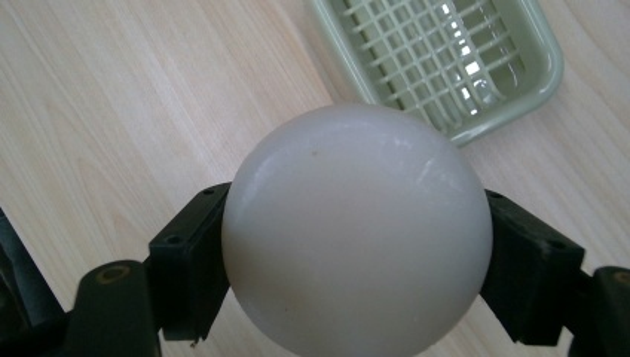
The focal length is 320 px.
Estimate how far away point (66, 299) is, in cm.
21.5
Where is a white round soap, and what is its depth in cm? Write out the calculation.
Location: (357, 225)
Opposite edges: (223, 230), (491, 230)
Span in the image = 491 - 223 = 268 px
True span ≈ 6.4 cm
Distance = focal length × true span / span in the image = 320 × 6.4 / 268 = 7.6 cm
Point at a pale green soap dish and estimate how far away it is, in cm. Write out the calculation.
Location: (453, 61)
Opposite edges: (327, 72), (562, 72)
Span in the image = 562 - 327 = 235 px
True span ≈ 11.0 cm
Distance = focal length × true span / span in the image = 320 × 11.0 / 235 = 15.0 cm
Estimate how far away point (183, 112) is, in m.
0.195
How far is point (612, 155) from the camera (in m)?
0.166
